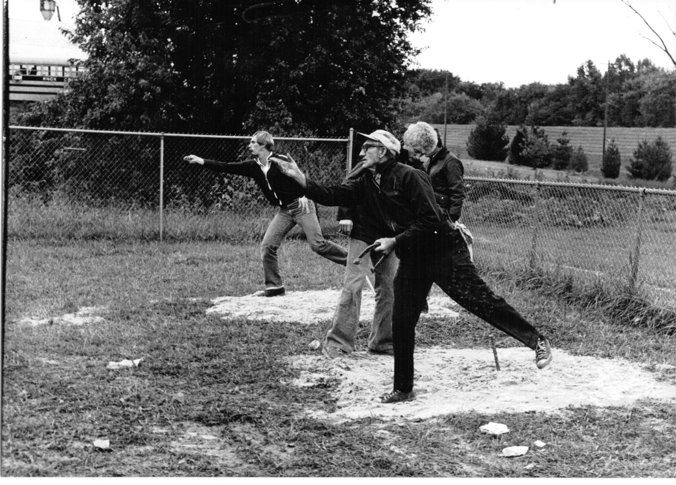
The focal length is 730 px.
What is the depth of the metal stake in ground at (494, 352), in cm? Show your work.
Endpoints: (491, 334), (498, 371)
Physical size ≈ 29.4 cm
Size in the image = √((498 - 491)² + (371 - 334)²) = 38 px
Distance from the camera = focal length · physical size / size in the image = 730 · 29.4 / 38 = 564.8 cm
